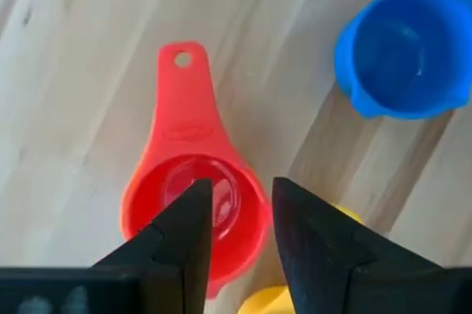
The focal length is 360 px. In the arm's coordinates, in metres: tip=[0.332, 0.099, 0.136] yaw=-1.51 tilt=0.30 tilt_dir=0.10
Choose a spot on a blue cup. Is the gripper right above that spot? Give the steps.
Blue cup: at (409, 48)
Going straight down, the gripper lands at: (234, 160)
Offset right in the image ≈ 0.122 m
Offset up in the image ≈ 0.070 m
Image right, in the arm's axes = (cos(yaw), sin(yaw)) = (cos(-1.51), sin(-1.51)) = (0.061, -0.998)
Image up, in the arm's axes = (-sin(yaw), cos(yaw)) = (0.998, 0.061)
Move = offset right * image right + offset up * image up = 0.122 * (0.061, -0.998) + 0.070 * (0.998, 0.061) = (0.077, -0.117) m
Goal = tip + move = (0.332, 0.099) + (0.077, -0.117) = (0.409, -0.018) m
Distance to move = sqrt(0.077^2 + (-0.117)^2) = 0.140 m
Lined up (within 0.02 m)? 0.140 >= 0.02, so no
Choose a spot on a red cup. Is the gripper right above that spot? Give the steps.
Red cup: at (190, 153)
Going straight down, the gripper lands at: (234, 160)
Offset right in the image ≈ -0.025 m
Offset up in the image ≈ 0.004 m
Image right, in the arm's axes = (cos(yaw), sin(yaw)) = (cos(-1.51), sin(-1.51)) = (0.061, -0.998)
Image up, in the arm's axes = (-sin(yaw), cos(yaw)) = (0.998, 0.061)
Move = offset right * image right + offset up * image up = -0.025 * (0.061, -0.998) + 0.004 * (0.998, 0.061) = (0.002, 0.025) m
Goal = tip + move = (0.332, 0.099) + (0.002, 0.025) = (0.334, 0.124) m
Distance to move = sqrt(0.002^2 + 0.025^2) = 0.025 m
Lined up (within 0.02 m)? 0.025 >= 0.02, so no
